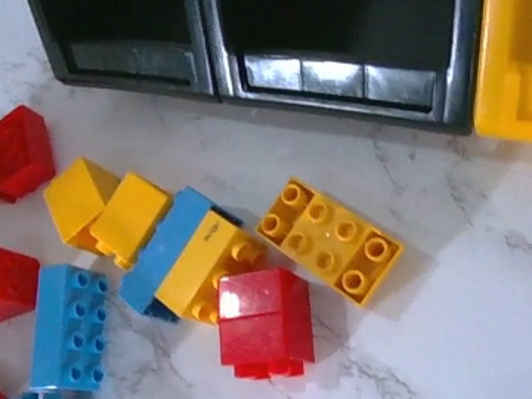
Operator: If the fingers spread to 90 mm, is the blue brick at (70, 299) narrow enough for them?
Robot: yes
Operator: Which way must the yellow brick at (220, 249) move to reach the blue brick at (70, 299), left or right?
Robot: left
